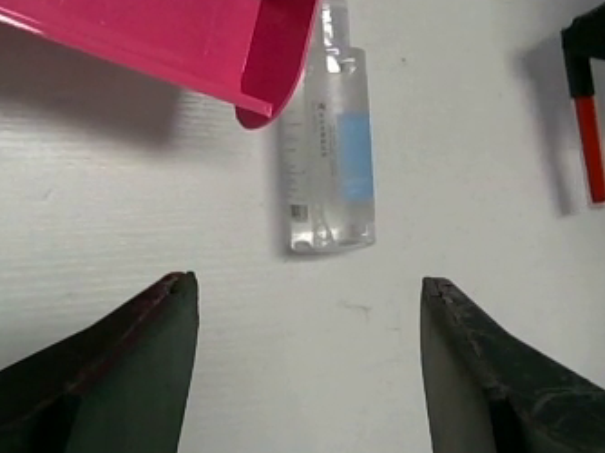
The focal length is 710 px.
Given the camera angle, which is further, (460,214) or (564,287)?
(564,287)

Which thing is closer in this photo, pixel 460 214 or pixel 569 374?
pixel 569 374

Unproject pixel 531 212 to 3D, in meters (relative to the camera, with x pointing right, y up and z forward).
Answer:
(0.136, 0.008, 0.418)

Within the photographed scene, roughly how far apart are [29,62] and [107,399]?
0.247 meters

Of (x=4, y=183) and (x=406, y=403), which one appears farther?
(x=406, y=403)

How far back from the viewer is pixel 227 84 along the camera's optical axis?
27.1 centimetres

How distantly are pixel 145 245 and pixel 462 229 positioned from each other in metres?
0.177

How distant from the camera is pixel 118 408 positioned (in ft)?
0.320

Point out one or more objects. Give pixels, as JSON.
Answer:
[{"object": "clear bottle", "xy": [326, 151]}]

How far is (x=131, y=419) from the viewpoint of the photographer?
0.104 meters

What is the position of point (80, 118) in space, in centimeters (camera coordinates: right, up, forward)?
(-9.7, 4.7, 31.4)

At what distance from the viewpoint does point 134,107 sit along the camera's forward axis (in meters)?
0.322

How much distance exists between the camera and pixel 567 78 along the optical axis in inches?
15.10

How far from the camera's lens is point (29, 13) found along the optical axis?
234 mm

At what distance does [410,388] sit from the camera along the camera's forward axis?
392mm

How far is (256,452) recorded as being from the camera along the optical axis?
357 millimetres

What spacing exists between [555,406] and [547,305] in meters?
0.370

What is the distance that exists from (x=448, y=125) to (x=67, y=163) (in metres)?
0.201
